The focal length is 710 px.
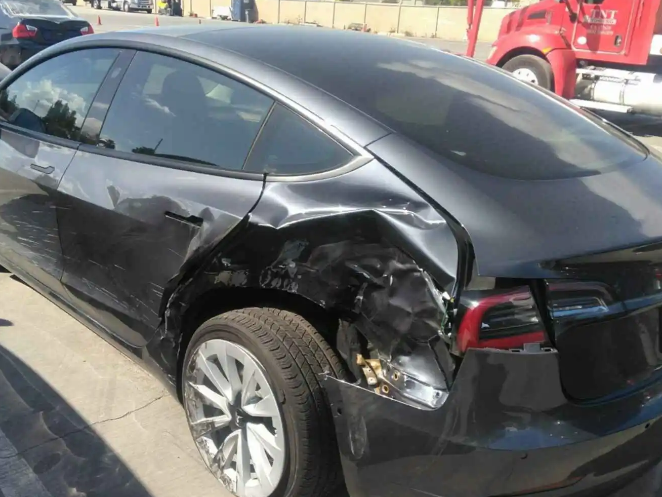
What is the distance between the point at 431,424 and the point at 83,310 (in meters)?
2.01

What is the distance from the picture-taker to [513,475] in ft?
6.72

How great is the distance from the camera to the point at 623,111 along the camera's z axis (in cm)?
1145

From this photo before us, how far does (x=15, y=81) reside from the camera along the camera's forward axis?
4068 millimetres

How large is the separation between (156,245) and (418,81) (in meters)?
1.24

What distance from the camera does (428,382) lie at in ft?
6.90

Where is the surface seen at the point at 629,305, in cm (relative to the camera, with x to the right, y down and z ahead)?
(89, 17, 216)

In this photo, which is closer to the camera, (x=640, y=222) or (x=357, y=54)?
(x=640, y=222)

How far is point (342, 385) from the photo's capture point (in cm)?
226

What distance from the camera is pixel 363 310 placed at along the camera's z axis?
7.34ft

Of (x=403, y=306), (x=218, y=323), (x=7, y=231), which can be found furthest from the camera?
(x=7, y=231)

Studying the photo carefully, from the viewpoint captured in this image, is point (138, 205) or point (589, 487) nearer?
point (589, 487)

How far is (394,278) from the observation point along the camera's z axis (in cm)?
216

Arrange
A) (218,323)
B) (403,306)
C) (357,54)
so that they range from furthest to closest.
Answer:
(357,54) > (218,323) > (403,306)

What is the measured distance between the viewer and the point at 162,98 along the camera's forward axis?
3097 mm

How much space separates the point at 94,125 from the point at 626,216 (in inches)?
91.3

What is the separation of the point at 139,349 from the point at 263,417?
2.76 ft

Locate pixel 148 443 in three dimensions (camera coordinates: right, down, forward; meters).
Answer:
(-0.80, 0.85, 3.04)

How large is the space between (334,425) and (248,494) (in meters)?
0.56

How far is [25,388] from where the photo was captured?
3.39 meters

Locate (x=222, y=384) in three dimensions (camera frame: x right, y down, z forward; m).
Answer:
(-0.41, 0.51, 2.65)

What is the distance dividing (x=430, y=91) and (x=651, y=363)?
50.7 inches
